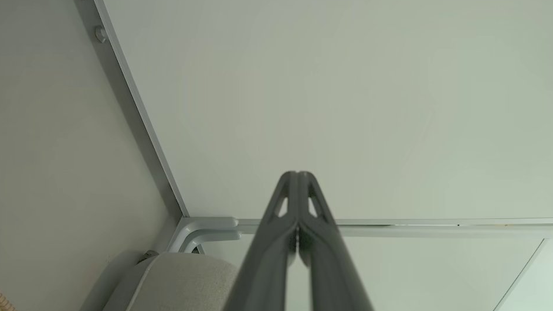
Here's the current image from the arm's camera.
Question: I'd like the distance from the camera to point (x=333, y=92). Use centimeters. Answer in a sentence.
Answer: The distance from the camera to point (x=333, y=92) is 68.3 cm.

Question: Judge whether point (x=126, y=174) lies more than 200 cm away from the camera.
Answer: no

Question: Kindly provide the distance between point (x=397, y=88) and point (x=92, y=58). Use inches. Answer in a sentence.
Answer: The 3D distance between point (x=397, y=88) and point (x=92, y=58) comes to 29.2 in.

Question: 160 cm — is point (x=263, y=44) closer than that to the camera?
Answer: yes

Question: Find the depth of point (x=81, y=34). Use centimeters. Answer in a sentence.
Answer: In camera coordinates, point (x=81, y=34) has a depth of 71.6 cm.

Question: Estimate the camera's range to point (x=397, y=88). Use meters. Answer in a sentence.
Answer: Measured from the camera, point (x=397, y=88) is 0.649 m away.

